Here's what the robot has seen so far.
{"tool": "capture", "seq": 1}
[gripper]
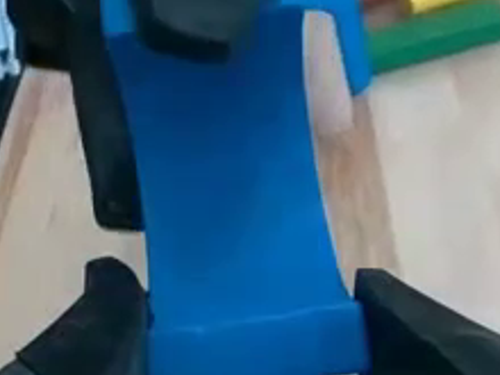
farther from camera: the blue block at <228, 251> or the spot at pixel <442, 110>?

spot at pixel <442, 110>

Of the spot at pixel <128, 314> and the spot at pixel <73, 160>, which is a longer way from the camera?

spot at pixel <73, 160>

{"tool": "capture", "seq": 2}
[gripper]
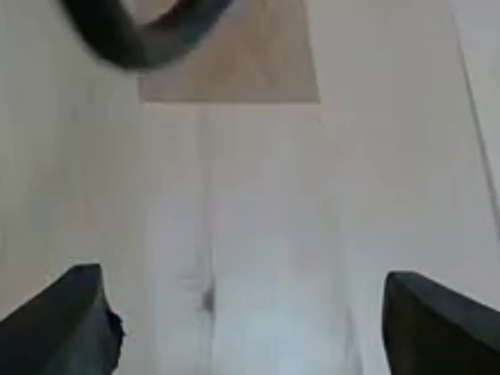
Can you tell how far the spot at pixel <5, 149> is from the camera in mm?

165

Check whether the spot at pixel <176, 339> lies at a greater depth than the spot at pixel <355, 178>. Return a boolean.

false

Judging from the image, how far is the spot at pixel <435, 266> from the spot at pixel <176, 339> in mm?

65

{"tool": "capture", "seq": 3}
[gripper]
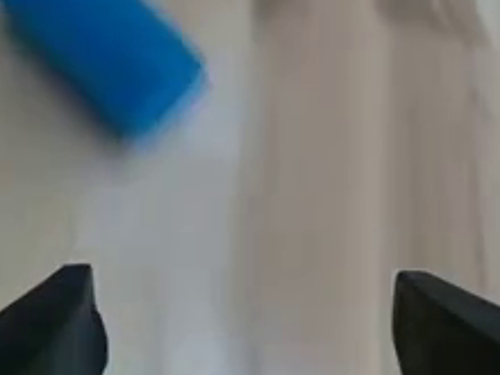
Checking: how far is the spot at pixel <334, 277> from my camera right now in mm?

211

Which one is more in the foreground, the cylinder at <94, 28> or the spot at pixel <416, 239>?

cylinder at <94, 28>

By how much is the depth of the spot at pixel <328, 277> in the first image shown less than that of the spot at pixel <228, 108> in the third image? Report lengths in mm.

121

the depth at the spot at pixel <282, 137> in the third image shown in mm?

225

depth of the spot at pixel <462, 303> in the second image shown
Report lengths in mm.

95

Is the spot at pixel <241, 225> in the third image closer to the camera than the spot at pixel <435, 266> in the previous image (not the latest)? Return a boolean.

false

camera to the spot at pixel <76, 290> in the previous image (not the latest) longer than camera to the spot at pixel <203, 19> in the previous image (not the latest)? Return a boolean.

false

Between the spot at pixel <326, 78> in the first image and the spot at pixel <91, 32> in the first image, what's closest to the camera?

spot at pixel <91, 32> in the first image

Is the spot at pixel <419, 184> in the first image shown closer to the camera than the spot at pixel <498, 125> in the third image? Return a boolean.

false

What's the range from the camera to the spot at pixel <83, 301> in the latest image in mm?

92

